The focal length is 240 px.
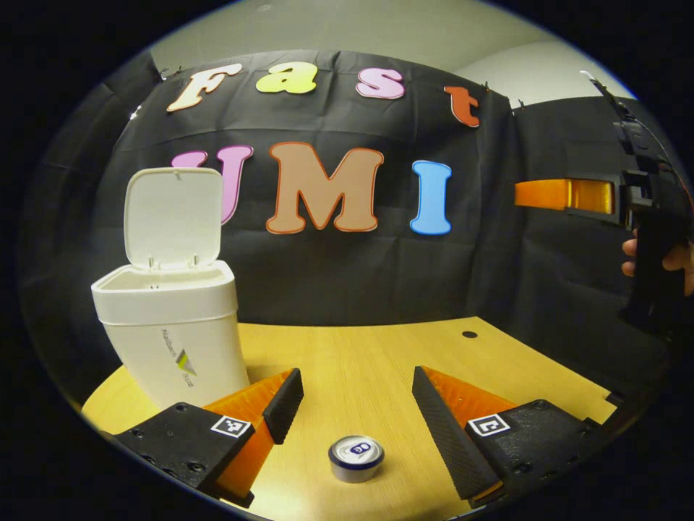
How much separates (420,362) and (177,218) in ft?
2.019

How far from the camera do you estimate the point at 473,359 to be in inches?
18.28

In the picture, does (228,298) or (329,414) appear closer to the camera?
(228,298)

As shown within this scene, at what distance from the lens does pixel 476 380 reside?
382 mm

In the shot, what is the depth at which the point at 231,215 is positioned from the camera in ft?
1.944

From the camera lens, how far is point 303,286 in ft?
2.209

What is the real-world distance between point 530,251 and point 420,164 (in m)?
0.505

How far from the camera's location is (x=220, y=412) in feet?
0.240

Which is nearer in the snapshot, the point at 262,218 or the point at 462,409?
the point at 462,409

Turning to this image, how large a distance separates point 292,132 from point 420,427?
85.7 cm

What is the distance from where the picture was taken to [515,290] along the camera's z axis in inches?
25.27

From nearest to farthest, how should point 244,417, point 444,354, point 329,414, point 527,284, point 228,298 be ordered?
point 244,417, point 228,298, point 329,414, point 444,354, point 527,284

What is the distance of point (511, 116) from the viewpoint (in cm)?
56.1

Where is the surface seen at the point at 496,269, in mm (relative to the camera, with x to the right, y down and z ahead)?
(519, 35, 675)

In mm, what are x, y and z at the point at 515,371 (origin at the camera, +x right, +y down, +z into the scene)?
(406, 309, 380)

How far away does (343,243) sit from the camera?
2.163ft

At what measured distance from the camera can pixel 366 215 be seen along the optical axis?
25.45 inches

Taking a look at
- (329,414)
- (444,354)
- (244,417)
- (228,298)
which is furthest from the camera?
(444,354)

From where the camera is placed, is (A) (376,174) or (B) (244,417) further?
(A) (376,174)

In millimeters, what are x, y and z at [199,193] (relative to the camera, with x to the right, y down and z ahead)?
(-255, -130, 319)

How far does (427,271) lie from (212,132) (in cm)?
88.5

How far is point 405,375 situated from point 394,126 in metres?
0.788

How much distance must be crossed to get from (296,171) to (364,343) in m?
0.568
